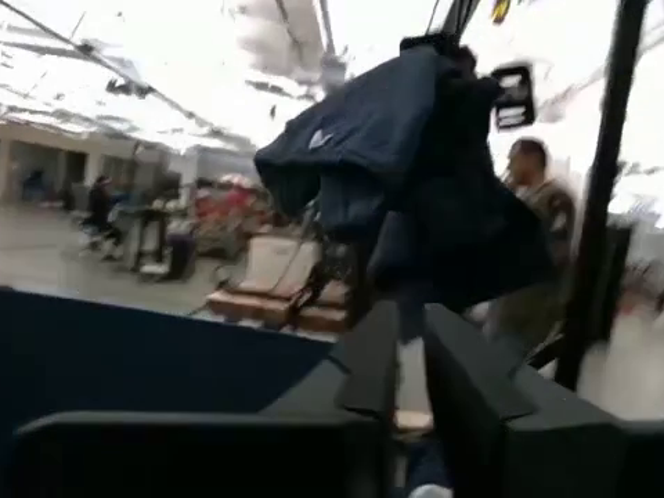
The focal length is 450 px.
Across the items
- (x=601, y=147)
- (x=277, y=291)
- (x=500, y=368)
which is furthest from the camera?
(x=277, y=291)

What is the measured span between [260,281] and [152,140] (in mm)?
2833

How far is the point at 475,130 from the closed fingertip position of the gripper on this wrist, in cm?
31.6

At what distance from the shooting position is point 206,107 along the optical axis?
4.56m

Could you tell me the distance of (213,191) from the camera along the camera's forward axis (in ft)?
14.97

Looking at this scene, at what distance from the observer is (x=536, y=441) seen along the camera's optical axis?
0.05 metres

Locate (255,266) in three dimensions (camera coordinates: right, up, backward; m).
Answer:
(-0.410, -0.094, -2.470)

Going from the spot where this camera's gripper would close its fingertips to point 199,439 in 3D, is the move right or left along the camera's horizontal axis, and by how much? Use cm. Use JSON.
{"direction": "left", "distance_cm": 3.0}

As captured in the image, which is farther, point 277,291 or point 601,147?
point 277,291

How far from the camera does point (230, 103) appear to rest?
4574 millimetres

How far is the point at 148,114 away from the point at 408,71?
15.434ft

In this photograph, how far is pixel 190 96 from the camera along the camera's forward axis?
4553 millimetres

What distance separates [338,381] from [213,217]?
464.9 centimetres

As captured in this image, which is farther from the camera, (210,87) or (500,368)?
(210,87)

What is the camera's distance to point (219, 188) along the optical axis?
4.57 metres

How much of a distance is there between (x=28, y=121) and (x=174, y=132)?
1.34 m

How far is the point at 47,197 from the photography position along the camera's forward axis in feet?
14.87

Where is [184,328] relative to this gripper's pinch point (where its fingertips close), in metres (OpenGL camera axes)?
(-0.162, -0.058, -0.341)

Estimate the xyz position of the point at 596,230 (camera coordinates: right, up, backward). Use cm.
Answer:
(44.1, 3.1, -70.8)

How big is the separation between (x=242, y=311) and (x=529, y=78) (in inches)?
67.26

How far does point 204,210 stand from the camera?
455.9cm

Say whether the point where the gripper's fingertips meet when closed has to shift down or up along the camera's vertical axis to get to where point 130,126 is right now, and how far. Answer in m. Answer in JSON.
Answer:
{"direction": "up", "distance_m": 1.217}

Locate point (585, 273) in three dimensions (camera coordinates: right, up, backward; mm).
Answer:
(431, -41, -723)

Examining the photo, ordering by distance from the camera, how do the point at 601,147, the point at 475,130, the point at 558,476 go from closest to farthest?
the point at 558,476, the point at 475,130, the point at 601,147

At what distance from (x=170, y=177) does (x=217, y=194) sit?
1.593 feet

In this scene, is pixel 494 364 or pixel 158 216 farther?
pixel 158 216

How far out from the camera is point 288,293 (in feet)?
7.20
